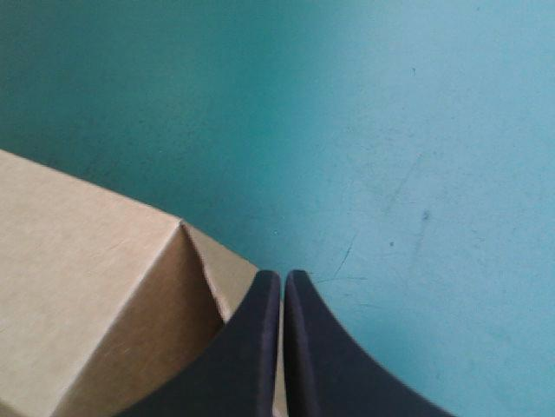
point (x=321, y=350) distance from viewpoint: 7.9 centimetres
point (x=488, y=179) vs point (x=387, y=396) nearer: Point (x=387, y=396)
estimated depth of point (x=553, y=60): 38.4 centimetres
